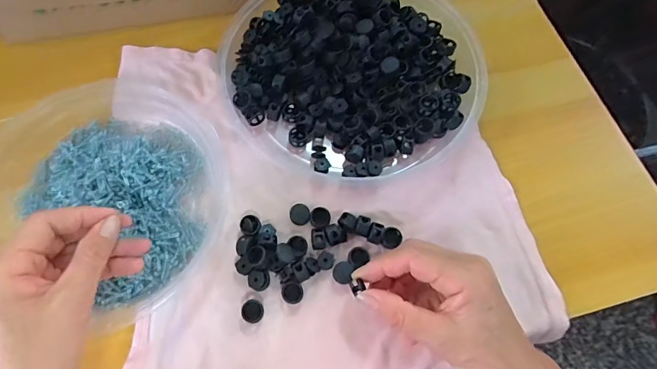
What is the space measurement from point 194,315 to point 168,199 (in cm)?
9.5

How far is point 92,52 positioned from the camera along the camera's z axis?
1.307 feet

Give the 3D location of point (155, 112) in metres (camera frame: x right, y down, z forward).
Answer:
(-0.164, -0.068, 0.376)

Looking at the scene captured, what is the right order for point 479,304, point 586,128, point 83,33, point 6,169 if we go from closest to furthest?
point 479,304
point 6,169
point 83,33
point 586,128

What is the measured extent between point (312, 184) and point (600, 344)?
2.660 ft

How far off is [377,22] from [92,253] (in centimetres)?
31.3

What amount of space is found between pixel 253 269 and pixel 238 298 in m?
0.026

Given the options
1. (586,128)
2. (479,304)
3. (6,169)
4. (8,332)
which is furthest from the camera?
(586,128)

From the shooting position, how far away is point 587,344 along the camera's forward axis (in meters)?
0.872

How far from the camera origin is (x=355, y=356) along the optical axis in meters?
0.322

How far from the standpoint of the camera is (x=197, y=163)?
0.353 m

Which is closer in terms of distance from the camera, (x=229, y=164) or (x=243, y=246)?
(x=243, y=246)

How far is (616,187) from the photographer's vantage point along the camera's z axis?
1.431 feet

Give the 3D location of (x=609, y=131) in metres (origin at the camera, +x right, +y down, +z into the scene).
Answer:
(0.263, -0.050, 0.417)

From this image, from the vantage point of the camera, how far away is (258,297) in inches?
13.04

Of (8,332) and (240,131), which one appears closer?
(8,332)

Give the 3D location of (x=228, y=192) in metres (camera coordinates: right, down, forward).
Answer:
(-0.088, 0.006, 0.355)

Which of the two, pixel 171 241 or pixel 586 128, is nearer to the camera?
pixel 171 241

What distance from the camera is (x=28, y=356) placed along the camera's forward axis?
211mm

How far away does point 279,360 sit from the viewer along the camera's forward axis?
31.8cm

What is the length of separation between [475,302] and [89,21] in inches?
16.36

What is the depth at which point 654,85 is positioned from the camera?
806 mm

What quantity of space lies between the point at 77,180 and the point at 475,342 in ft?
1.055
